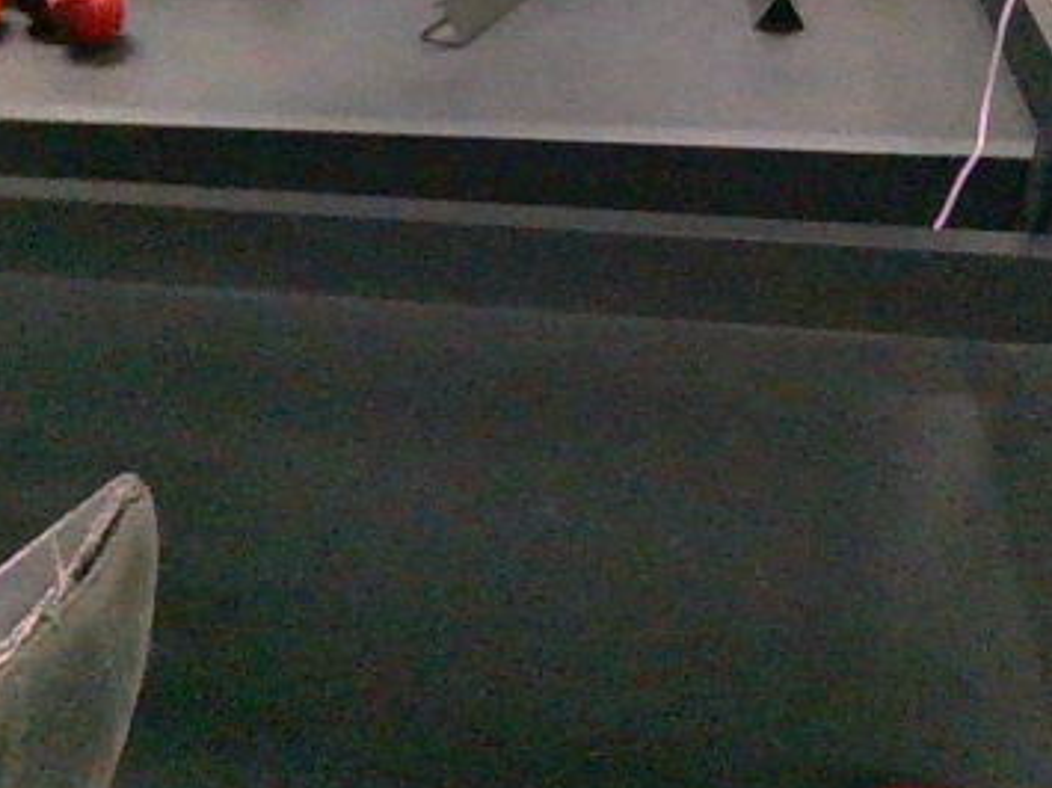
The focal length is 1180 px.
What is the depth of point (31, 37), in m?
1.225
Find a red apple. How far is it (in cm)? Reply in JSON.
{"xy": [84, 4], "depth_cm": 119.6}
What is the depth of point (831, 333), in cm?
80.5
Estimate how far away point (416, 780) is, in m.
0.525
